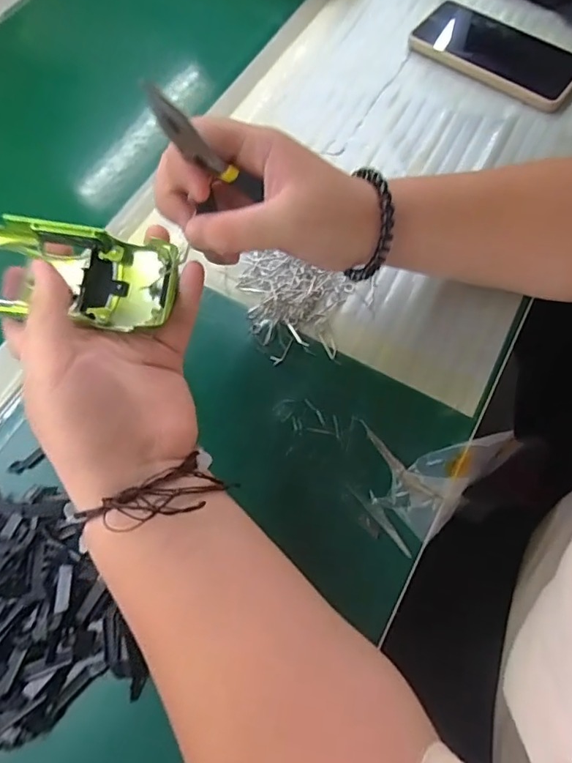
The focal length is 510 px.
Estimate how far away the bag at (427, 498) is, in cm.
35.2
